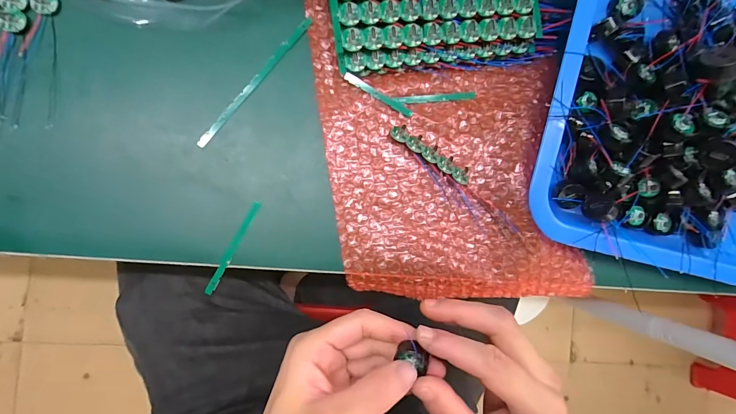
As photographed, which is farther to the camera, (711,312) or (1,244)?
(711,312)

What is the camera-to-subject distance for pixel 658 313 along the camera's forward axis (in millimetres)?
1261

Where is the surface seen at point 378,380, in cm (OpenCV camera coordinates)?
(0.6, 9.7, 20.0)

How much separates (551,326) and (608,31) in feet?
3.344

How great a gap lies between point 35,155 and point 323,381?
0.784 ft

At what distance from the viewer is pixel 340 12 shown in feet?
0.802

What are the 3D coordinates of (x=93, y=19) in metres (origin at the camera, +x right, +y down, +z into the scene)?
(-0.186, -0.127, 0.243)

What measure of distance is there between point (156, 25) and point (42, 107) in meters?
0.092

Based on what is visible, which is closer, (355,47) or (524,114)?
(355,47)

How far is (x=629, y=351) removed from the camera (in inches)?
44.25

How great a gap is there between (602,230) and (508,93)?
0.124 meters

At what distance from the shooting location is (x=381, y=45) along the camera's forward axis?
0.247 metres

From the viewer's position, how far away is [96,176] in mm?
249

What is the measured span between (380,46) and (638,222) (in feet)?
0.806

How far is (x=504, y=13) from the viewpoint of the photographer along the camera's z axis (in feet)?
0.836

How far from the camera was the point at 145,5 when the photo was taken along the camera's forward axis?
0.249 meters

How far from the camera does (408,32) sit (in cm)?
24.6

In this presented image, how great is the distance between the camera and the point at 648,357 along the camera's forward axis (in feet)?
3.670

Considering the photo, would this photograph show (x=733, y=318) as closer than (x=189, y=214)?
No

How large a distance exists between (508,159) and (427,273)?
10.6 centimetres

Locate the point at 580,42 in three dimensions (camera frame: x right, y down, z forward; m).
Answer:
(0.148, -0.114, 0.247)
